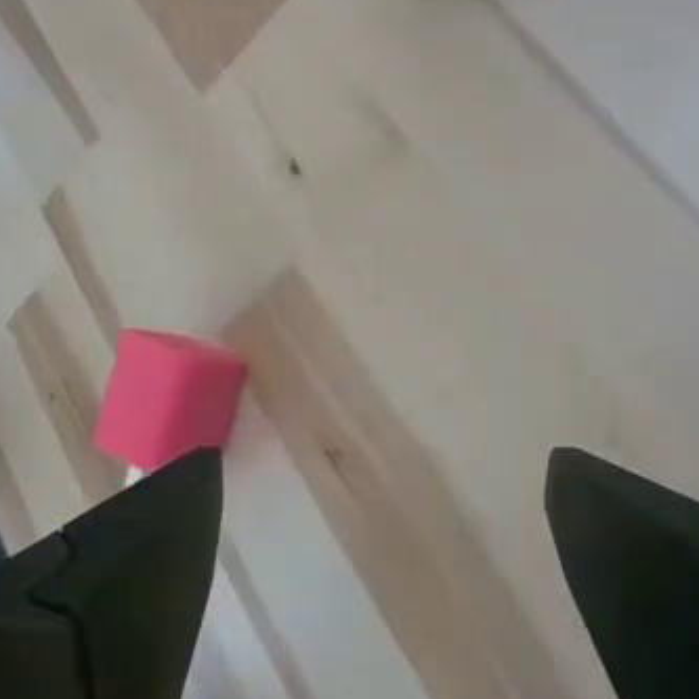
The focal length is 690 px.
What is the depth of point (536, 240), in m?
0.185
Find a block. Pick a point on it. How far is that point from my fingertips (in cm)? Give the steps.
Where the fingertips would meet: pixel (386, 471), depth ≈ 10.9 cm
Block: pixel (168, 393), depth ≈ 20.5 cm
Ahead = object depth - fingertip depth = 20.5 - 10.9 = 9.6 cm
Right of the fingertips ≈ -5.6 cm
Down from the fingertips ≈ -0.7 cm
Distance = sqrt(ahead^2 + right^2 + down^2) = sqrt(9.6^2 + (-5.6)^2 + (-0.7)^2) = 11.1 cm
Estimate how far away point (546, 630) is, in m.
0.179
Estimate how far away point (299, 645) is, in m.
0.216
